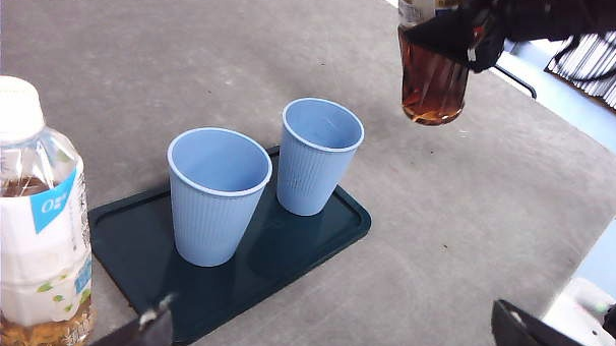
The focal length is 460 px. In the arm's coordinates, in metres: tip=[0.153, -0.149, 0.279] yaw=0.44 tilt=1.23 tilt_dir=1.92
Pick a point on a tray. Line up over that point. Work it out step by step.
Tray: pixel (283, 245)
Spot straight below the gripper: below the picture
Error right in the picture: about 0.007 m
Error up in the picture: about 0.262 m
Picture right, in the arm's axes = (cos(yaw), sin(yaw)) = (cos(0.44), sin(0.44)) = (0.905, 0.426)
Picture up, in the arm's axes = (-sin(yaw), cos(yaw)) = (-0.426, 0.905)
Move = error right * picture right + error up * picture up = 0.007 * (0.905, 0.426) + 0.262 * (-0.426, 0.905) = (-0.105, 0.240) m
Goal = tip + move = (0.153, -0.149) + (-0.105, 0.240) = (0.048, 0.091) m
Distance to move = sqrt((-0.105)^2 + 0.240^2) = 0.262 m
Already lined up (within 0.02 m)? 0.262 >= 0.02, so no
